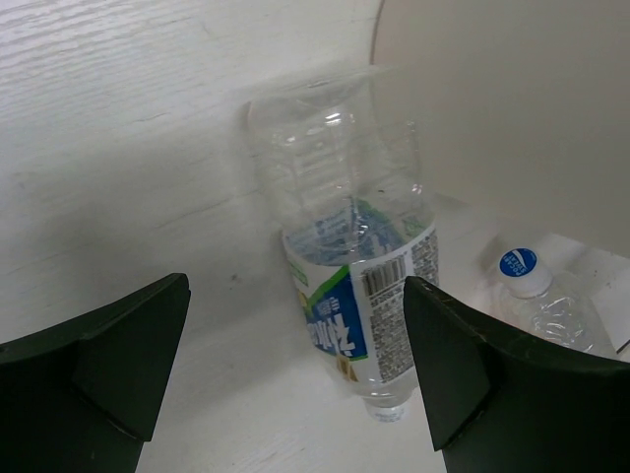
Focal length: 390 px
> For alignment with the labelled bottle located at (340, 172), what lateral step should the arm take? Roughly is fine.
right: 2 cm
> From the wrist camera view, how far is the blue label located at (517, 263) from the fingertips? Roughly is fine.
about 19 cm
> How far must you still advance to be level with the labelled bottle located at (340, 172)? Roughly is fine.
about 8 cm
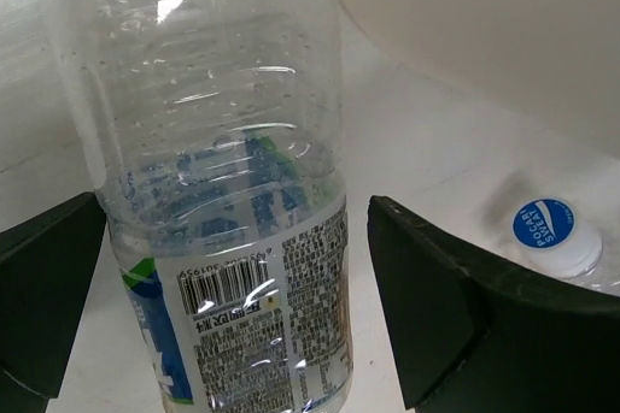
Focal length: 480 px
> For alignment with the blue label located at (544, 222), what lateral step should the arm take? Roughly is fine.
right: 13 cm
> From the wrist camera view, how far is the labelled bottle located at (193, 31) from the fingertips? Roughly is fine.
about 6 cm
